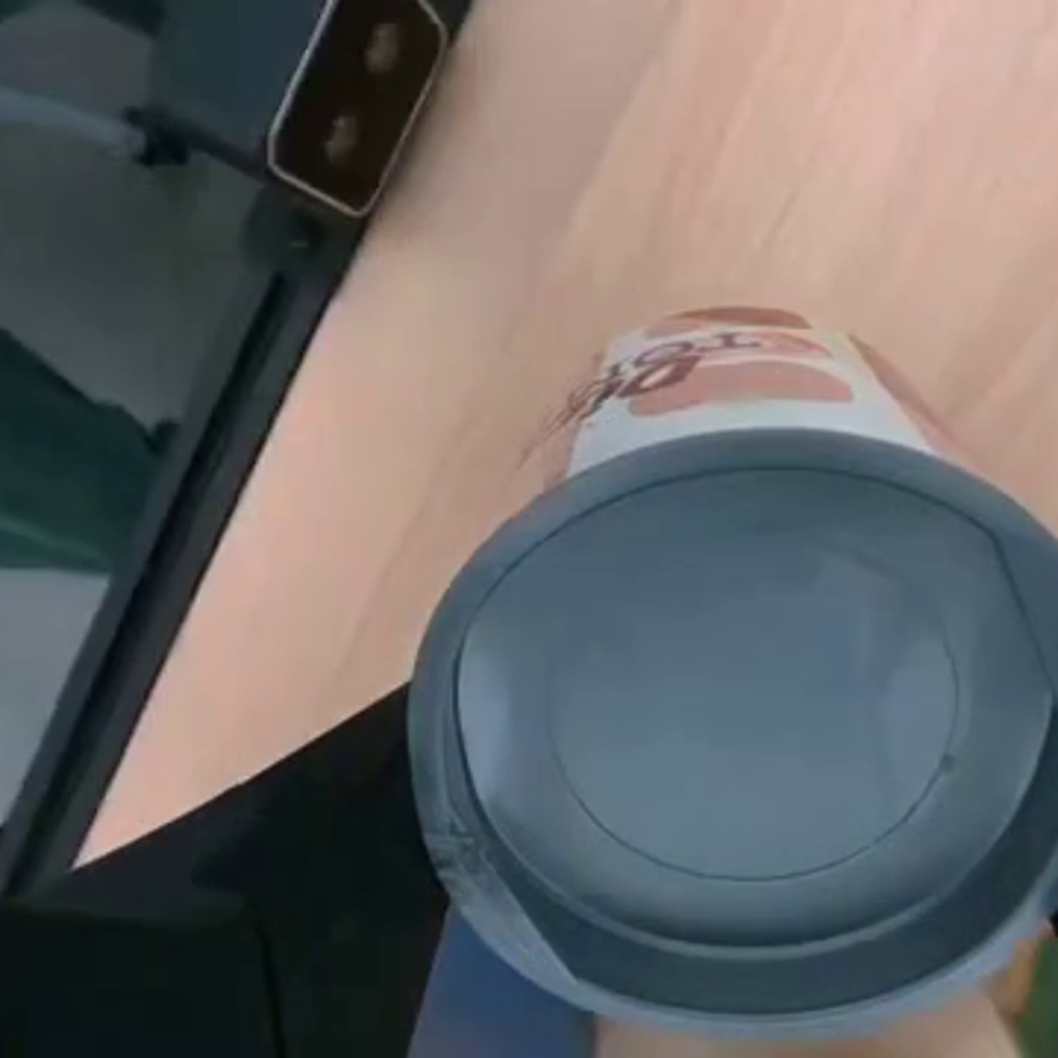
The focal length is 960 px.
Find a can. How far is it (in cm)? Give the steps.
Location: (768, 733)
Endpoints: (571, 1001), (954, 469)
Span in the image = √((954 − 571)² + (1001 − 469)²) = 656 px
Actual span ≈ 5.8 cm
Distance from the camera = focal length × actual span / span in the image = 960 × 5.8 / 656 = 8.5 cm
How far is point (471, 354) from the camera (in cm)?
20.4
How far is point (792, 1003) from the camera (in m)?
0.090
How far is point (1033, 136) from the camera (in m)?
0.172
